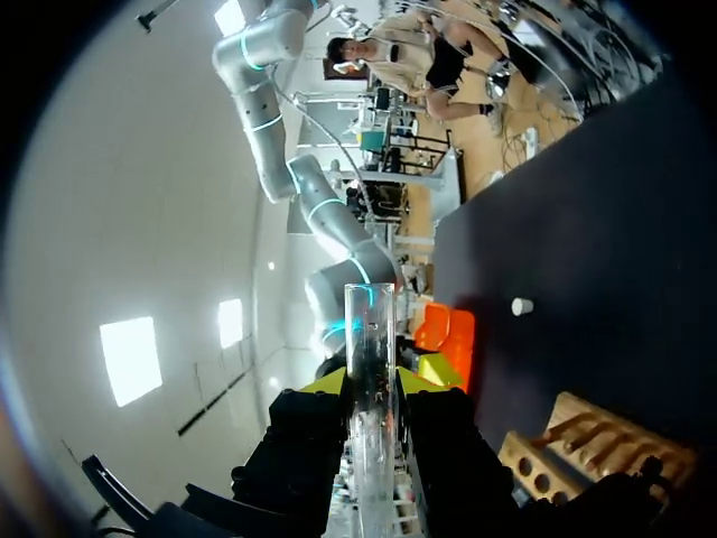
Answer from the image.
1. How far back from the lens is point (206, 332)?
about 2.19 meters
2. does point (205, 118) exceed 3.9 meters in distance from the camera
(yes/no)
no
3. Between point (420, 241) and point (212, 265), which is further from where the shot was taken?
point (212, 265)
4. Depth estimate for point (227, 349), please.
about 2.68 meters
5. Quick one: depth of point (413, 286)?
about 2.79 meters
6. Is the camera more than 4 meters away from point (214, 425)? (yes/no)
no
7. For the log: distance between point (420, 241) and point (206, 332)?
about 2.44 meters
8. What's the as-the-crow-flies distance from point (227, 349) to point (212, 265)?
about 1.15 meters
